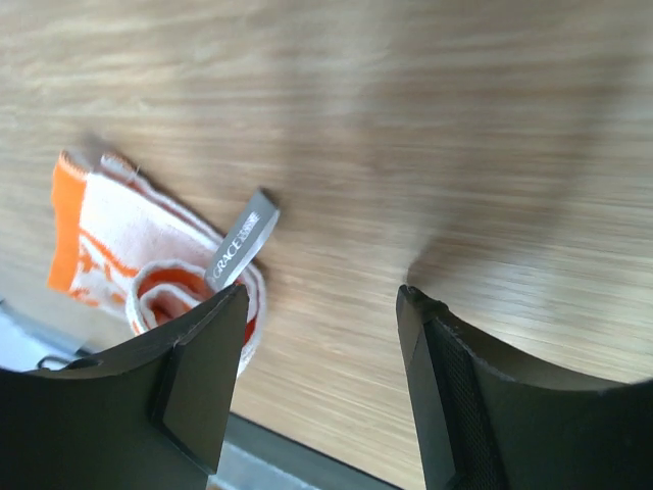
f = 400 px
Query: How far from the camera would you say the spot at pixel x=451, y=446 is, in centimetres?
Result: About 8.8 cm
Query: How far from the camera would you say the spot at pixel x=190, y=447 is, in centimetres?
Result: About 9.0 cm
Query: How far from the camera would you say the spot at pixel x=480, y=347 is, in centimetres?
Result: About 8.8 cm
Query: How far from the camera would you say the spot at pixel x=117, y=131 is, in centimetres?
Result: About 17.1 cm
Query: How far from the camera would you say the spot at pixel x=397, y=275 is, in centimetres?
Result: About 15.2 cm
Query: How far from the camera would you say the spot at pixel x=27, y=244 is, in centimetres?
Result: About 34.0 cm
